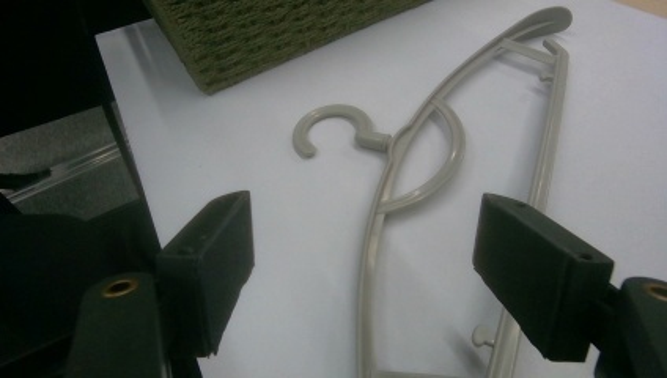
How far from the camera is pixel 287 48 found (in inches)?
13.44

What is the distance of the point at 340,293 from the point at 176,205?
14.1 cm

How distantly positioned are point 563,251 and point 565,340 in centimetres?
1.9

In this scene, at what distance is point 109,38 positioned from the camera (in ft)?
1.365

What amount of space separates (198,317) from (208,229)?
0.019m

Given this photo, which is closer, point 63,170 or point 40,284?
point 40,284

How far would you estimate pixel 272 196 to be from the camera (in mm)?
251

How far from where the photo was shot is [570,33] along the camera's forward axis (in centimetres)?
33.6

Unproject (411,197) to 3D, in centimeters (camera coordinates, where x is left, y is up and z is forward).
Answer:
(-5.2, -0.6, 22.7)

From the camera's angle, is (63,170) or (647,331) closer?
(647,331)

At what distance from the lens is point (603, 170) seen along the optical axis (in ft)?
0.775

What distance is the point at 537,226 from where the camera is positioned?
7.8 cm

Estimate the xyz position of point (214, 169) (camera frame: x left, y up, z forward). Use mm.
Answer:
(94, 16, 273)

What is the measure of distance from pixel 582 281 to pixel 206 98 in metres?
0.329

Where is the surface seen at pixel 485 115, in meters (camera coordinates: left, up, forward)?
(-0.125, 0.060, 0.280)

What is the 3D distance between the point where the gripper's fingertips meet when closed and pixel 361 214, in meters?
0.123

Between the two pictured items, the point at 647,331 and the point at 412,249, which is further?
the point at 412,249

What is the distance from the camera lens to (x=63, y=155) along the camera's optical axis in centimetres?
128.8

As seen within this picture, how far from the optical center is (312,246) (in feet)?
0.733

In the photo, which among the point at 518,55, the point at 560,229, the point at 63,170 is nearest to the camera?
the point at 560,229

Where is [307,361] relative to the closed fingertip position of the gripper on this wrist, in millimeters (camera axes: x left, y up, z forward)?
(22, -86, 70)

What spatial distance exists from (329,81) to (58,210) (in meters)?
1.227

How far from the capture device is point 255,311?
0.201m

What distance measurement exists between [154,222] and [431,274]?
7.65 inches

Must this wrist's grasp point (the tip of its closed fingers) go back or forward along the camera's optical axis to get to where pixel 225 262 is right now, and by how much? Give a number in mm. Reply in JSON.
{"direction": "back", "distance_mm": 34}

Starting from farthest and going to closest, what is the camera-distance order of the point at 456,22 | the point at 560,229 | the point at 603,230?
the point at 456,22, the point at 603,230, the point at 560,229

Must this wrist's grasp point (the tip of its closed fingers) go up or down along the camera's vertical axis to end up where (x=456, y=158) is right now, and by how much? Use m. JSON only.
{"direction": "up", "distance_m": 0.028}
